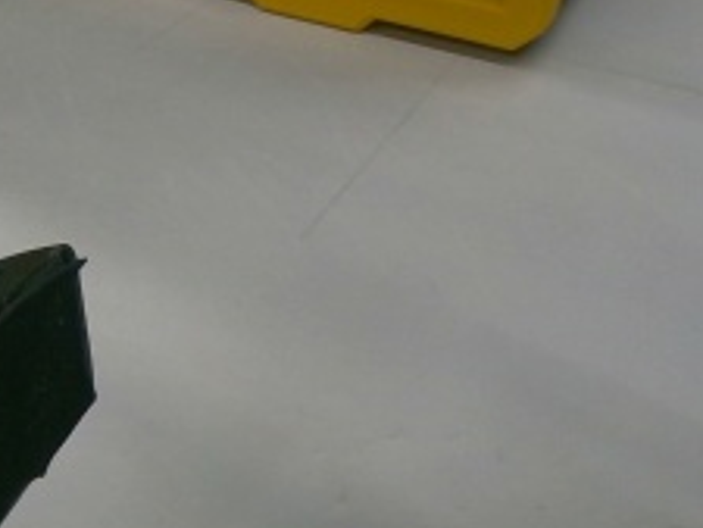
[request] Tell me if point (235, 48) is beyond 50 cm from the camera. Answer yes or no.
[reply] No.
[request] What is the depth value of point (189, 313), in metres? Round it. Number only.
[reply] 0.18
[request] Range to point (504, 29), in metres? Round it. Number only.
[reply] 0.25
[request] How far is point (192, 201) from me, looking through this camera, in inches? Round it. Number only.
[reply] 8
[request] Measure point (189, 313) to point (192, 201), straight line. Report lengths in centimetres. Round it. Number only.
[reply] 5
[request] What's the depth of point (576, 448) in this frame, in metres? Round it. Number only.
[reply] 0.15
